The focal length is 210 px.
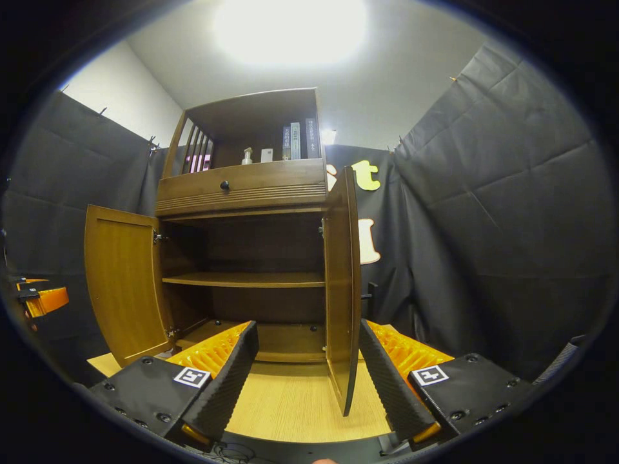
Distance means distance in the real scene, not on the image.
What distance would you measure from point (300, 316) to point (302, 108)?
1.062 m

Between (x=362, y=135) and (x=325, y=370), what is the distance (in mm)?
1907

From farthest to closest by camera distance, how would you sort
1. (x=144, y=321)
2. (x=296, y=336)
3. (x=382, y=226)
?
(x=382, y=226) → (x=296, y=336) → (x=144, y=321)

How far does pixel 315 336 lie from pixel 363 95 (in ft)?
6.932

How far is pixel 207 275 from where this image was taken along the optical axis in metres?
0.675

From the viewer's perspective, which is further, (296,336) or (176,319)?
(296,336)

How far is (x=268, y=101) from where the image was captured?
2.286 ft

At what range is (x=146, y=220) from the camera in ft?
1.640

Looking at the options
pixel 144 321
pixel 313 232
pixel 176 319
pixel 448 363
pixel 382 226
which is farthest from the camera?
pixel 382 226

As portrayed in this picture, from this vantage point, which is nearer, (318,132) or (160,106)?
(318,132)

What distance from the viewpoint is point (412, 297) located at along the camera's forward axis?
110.2 centimetres

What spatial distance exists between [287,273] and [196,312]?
0.463 m

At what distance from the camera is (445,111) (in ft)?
2.378

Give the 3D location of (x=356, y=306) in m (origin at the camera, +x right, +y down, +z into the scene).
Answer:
(0.060, 0.106, 0.241)

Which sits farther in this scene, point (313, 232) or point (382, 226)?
point (382, 226)

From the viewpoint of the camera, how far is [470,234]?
0.682 meters

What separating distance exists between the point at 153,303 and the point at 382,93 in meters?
2.292

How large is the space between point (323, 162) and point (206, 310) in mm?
878

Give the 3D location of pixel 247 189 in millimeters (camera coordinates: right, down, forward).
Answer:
(-175, -138, 557)

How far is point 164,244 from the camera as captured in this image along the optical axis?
583mm

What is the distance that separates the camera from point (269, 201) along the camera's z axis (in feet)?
1.797

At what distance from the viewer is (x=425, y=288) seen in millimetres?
981

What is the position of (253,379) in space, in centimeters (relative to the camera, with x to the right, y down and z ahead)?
(-18.6, 54.9, 50.4)
